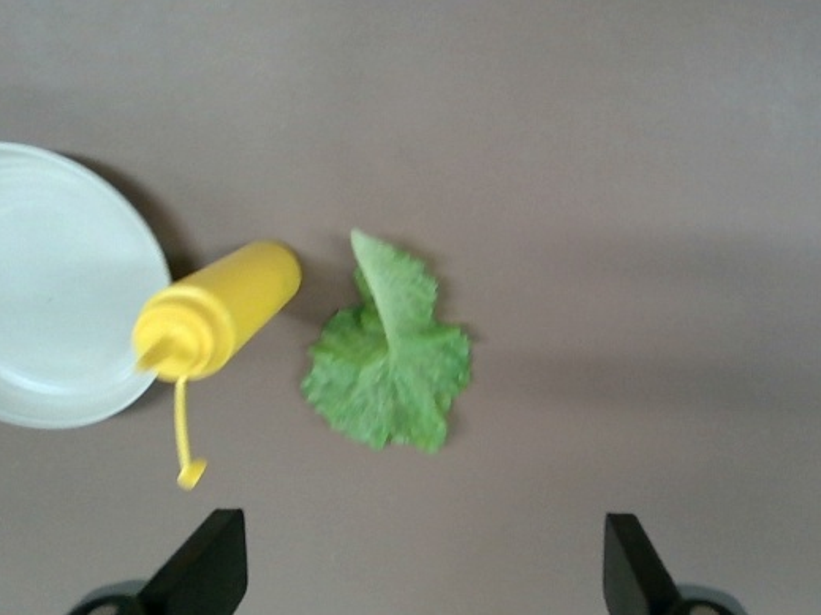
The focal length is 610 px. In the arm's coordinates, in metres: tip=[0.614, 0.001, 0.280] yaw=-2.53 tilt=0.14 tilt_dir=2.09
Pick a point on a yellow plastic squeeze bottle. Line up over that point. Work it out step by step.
Yellow plastic squeeze bottle: pixel (198, 321)
Spot straight below the gripper: (456, 289)
Error right in the picture ≈ -0.116 m
Error up in the picture ≈ 0.020 m (measured in the arm's xy plane; from this camera angle, the point appears below the landing spot)
Picture right, in the arm's axes = (cos(yaw), sin(yaw)) = (cos(-2.53), sin(-2.53)) = (-0.819, -0.574)
Picture up, in the arm's axes = (-sin(yaw), cos(yaw)) = (0.574, -0.819)
Move = error right × picture right + error up × picture up = -0.116 × (-0.819, -0.574) + 0.020 × (0.574, -0.819) = (0.106, 0.050) m
New position = tip + move = (0.614, 0.001) + (0.106, 0.050) = (0.720, 0.051) m
Length of the move = √(0.106² + 0.050²) = 0.117 m
Already lined up (within 0.02 m)? 0.117 ≥ 0.02, so no
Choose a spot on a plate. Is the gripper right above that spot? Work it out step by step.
Plate: pixel (64, 263)
Spot straight below the gripper: (456, 289)
Error right in the picture ≈ -0.275 m
Error up in the picture ≈ 0.023 m
Picture right, in the arm's axes = (cos(yaw), sin(yaw)) = (cos(-2.53), sin(-2.53)) = (-0.819, -0.574)
Picture up, in the arm's axes = (-sin(yaw), cos(yaw)) = (0.574, -0.819)
Move = error right × picture right + error up × picture up = -0.275 × (-0.819, -0.574) + 0.023 × (0.574, -0.819) = (0.238, 0.139) m
New position = tip + move = (0.614, 0.001) + (0.238, 0.139) = (0.852, 0.140) m
Length of the move = √(0.238² + 0.139²) = 0.276 m
Lined up (within 0.02 m)? 0.276 ≥ 0.02, so no
